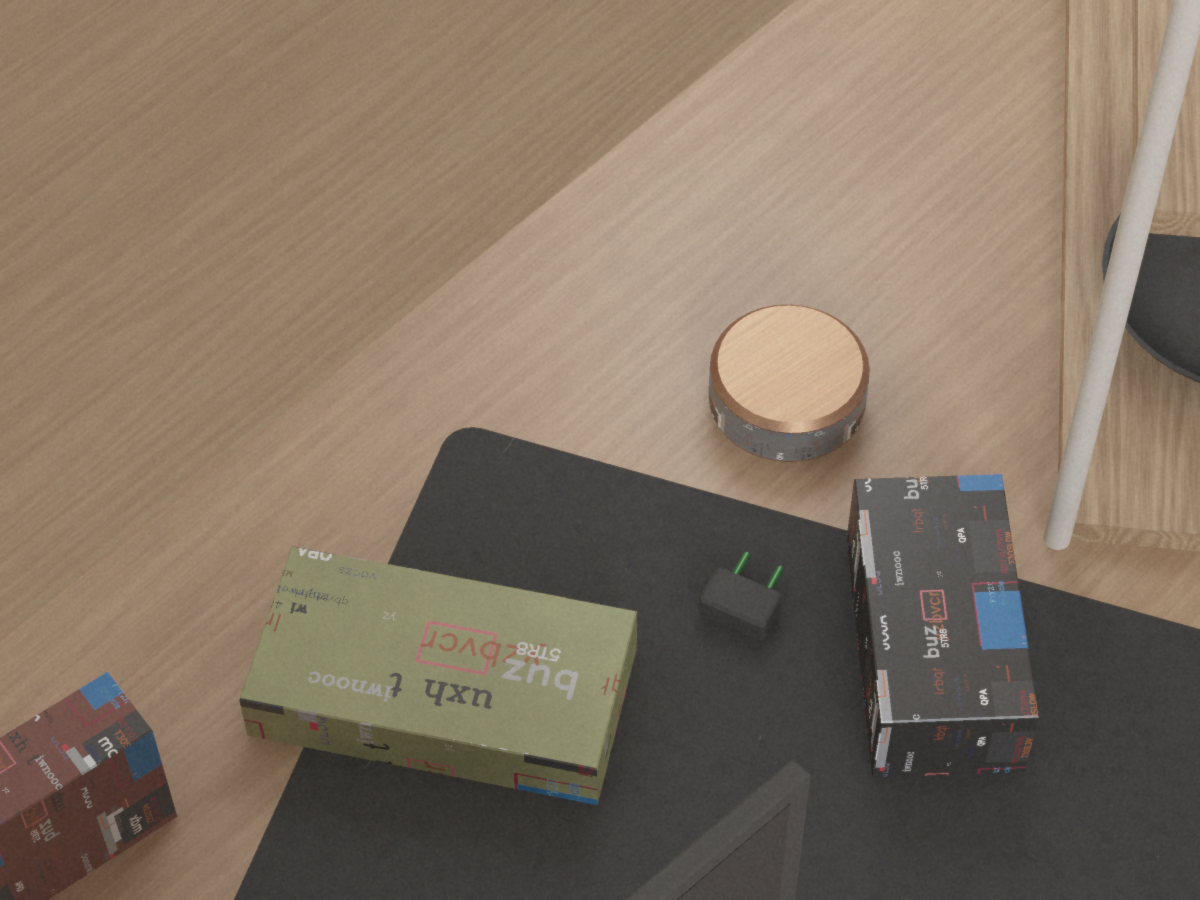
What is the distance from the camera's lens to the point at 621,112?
284.2 centimetres

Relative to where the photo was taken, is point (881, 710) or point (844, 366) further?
point (844, 366)

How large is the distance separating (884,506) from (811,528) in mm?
69

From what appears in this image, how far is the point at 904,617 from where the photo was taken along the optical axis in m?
1.323

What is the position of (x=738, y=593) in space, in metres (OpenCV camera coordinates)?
(0.070, 0.073, 1.378)

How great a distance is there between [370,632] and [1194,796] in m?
0.413

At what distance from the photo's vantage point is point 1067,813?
4.347 feet

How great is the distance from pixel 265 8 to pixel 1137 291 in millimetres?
1642

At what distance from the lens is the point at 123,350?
2.667 meters

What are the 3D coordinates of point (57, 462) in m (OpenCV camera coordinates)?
(-0.519, 0.012, 2.591)

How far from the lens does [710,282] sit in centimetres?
151.5

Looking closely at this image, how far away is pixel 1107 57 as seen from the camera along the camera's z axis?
1.588 metres

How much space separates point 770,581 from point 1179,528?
21.4cm

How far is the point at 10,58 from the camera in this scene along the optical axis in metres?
2.890

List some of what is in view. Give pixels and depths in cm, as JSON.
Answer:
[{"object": "can", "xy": [788, 383], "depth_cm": 143.1}]

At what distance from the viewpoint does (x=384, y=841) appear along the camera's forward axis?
1.318 m

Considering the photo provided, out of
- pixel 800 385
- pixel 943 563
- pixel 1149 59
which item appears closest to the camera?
pixel 1149 59
